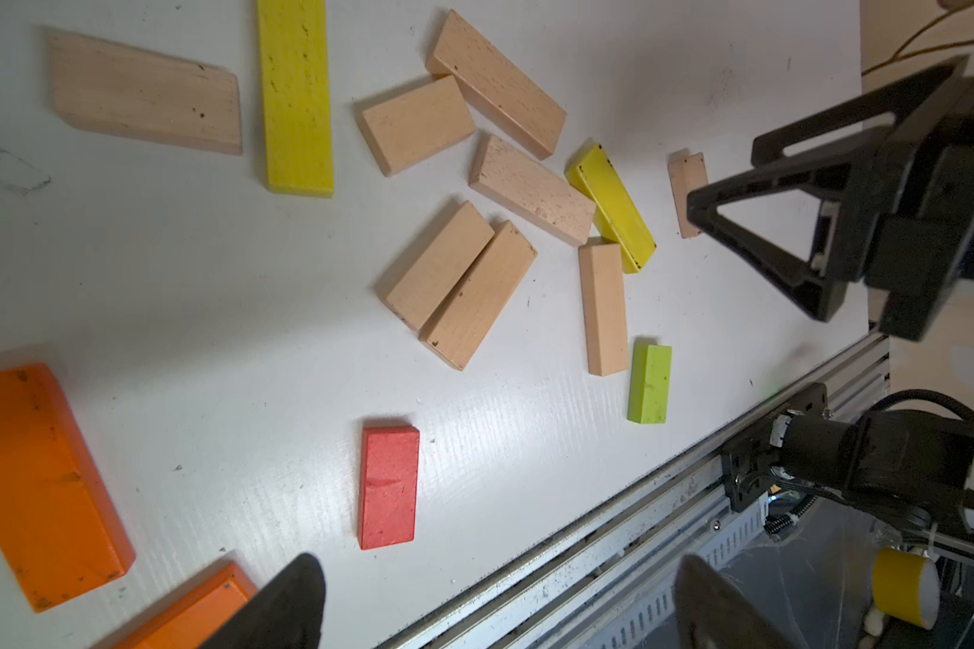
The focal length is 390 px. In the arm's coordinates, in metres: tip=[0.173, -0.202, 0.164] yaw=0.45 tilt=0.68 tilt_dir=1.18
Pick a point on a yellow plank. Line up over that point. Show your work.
Yellow plank: pixel (299, 23)
Spot straight below the gripper: (369, 446)
Error right in the image ~ -0.029 m
Error up in the image ~ 0.190 m
Image right, in the arm's axes = (cos(yaw), sin(yaw)) = (cos(0.45), sin(0.45)) = (0.900, 0.435)
Image up, in the arm's axes = (-sin(yaw), cos(yaw)) = (-0.435, 0.900)
Move = error right * image right + error up * image up = -0.029 * (0.900, 0.435) + 0.190 * (-0.435, 0.900) = (-0.109, 0.158) m
New position = tip + move = (0.173, -0.202) + (-0.109, 0.158) = (0.064, -0.044) m
Distance to move = sqrt((-0.109)**2 + 0.158**2) = 0.192 m
Already lined up (within 0.02 m)? 0.192 >= 0.02, so no
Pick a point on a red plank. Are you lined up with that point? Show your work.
Red plank: pixel (390, 445)
Spot straight below the gripper: (369, 446)
Error right in the image ~ 0.012 m
Error up in the image ~ -0.001 m
Image right, in the arm's axes = (cos(yaw), sin(yaw)) = (cos(0.45), sin(0.45)) = (0.900, 0.435)
Image up, in the arm's axes = (-sin(yaw), cos(yaw)) = (-0.435, 0.900)
Move = error right * image right + error up * image up = 0.012 * (0.900, 0.435) + (-0.001) * (-0.435, 0.900) = (0.011, 0.004) m
New position = tip + move = (0.173, -0.202) + (0.011, 0.004) = (0.184, -0.198) m
Distance to move = sqrt(0.011**2 + 0.004**2) = 0.012 m
Lined up (within 0.02 m)? 0.012 < 0.02, so yes
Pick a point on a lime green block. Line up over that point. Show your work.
Lime green block: pixel (653, 357)
Spot straight below the gripper: (369, 446)
Error right in the image ~ 0.217 m
Error up in the image ~ 0.037 m
Image right, in the arm's axes = (cos(yaw), sin(yaw)) = (cos(0.45), sin(0.45)) = (0.900, 0.435)
Image up, in the arm's axes = (-sin(yaw), cos(yaw)) = (-0.435, 0.900)
Move = error right * image right + error up * image up = 0.217 * (0.900, 0.435) + 0.037 * (-0.435, 0.900) = (0.179, 0.128) m
New position = tip + move = (0.173, -0.202) + (0.179, 0.128) = (0.352, -0.074) m
Distance to move = sqrt(0.179**2 + 0.128**2) = 0.220 m
Already lined up (within 0.02 m)? 0.220 >= 0.02, so no
